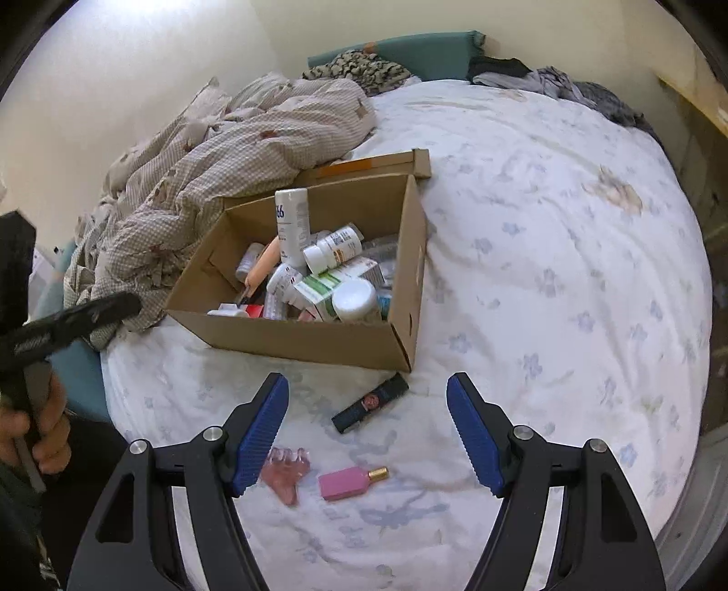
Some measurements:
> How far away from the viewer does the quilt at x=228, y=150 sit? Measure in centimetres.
The camera is 38.2 centimetres from the quilt at x=228, y=150.
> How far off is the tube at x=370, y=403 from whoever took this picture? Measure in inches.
Roughly 9.6 inches.
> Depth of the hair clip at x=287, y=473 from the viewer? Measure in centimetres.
Estimated at 21.9 centimetres.
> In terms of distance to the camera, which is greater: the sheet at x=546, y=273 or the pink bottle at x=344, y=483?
That would be the sheet.
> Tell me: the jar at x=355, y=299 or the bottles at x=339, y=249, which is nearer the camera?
The jar, by the look of it.
